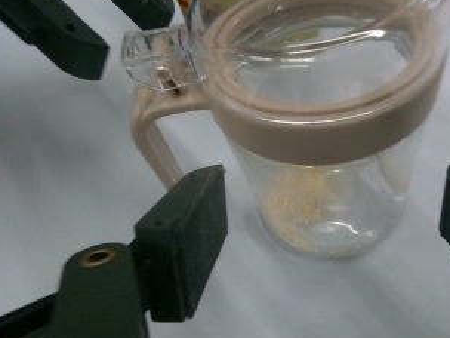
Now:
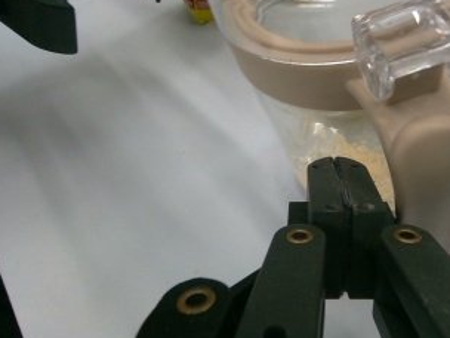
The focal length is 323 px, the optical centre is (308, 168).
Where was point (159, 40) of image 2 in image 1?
hidden
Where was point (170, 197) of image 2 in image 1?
hidden
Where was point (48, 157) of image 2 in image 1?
[31, 181]
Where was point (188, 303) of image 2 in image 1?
on the gripper
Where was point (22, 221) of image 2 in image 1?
out of view
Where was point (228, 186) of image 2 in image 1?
hidden
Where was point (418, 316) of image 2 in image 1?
on the gripper
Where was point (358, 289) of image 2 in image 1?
on the gripper
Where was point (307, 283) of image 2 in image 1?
on the gripper
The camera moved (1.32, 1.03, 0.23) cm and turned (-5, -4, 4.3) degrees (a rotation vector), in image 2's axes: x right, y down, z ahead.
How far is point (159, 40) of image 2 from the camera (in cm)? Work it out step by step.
Same point in image 1: hidden, so can't triangulate
Depth by eye ~ 26.2 cm
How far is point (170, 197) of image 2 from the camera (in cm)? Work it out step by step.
Same point in image 1: hidden, so can't triangulate
Depth by eye ~ 18.2 cm
